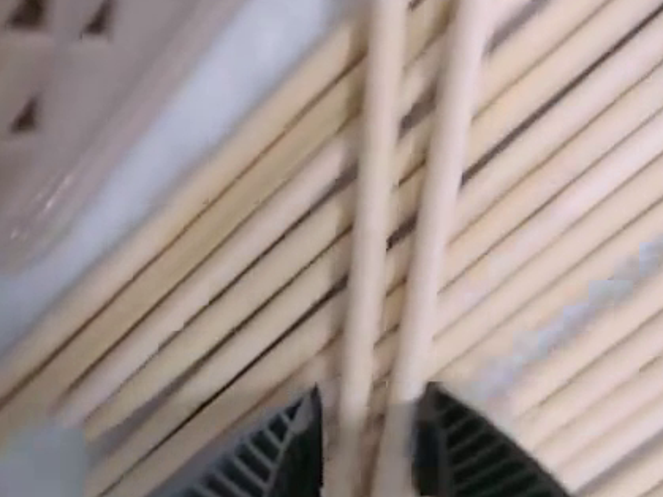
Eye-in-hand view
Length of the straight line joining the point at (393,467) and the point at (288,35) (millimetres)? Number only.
80
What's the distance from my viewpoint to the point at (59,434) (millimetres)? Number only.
141
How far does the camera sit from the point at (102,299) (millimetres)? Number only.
128
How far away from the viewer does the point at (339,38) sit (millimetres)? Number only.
110
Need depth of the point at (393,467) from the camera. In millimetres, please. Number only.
134
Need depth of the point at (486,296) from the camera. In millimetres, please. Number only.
124
